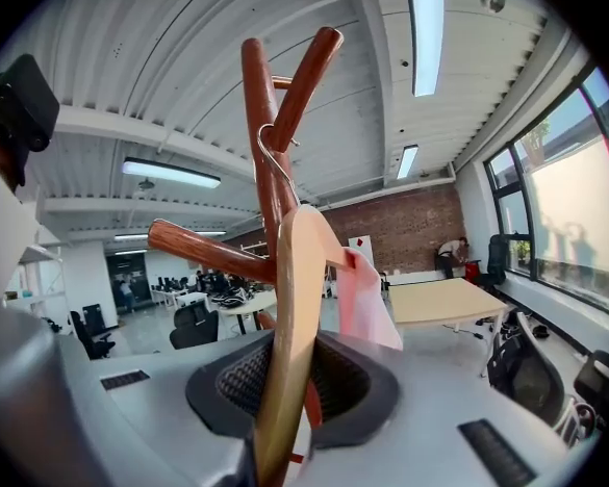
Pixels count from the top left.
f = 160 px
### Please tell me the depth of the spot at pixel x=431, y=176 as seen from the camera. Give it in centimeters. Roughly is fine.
319

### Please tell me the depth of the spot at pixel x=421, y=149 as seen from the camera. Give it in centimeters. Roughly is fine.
235

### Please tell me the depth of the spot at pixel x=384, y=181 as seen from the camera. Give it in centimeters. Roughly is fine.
343

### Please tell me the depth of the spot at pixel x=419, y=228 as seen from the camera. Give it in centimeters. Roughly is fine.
363

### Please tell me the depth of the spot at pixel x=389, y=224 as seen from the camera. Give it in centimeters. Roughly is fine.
395

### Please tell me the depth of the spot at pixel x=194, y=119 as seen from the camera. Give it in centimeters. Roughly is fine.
114

